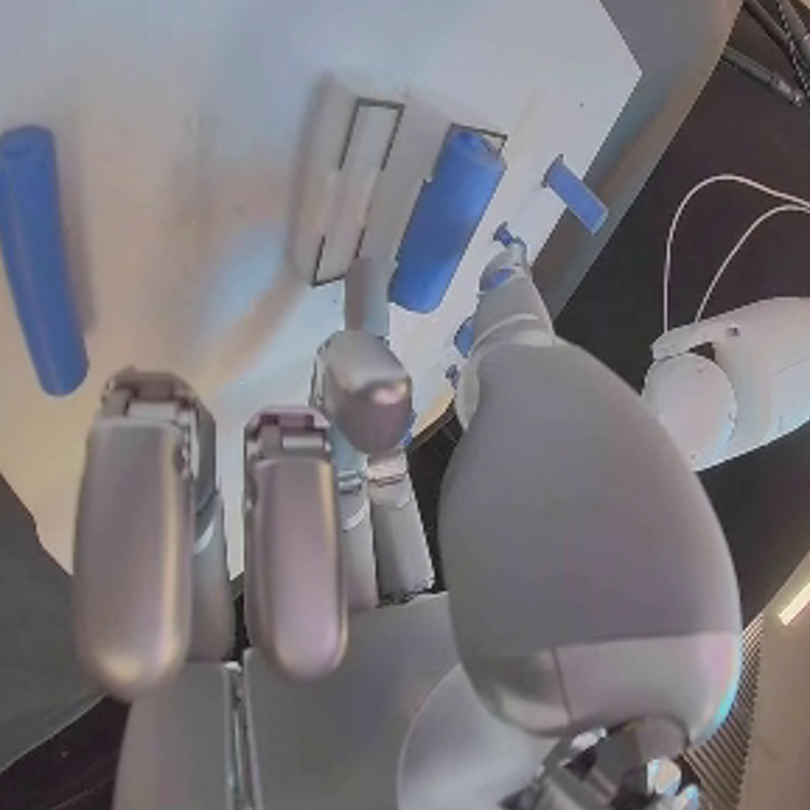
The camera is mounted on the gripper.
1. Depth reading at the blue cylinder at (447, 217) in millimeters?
131
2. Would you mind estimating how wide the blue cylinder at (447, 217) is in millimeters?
22
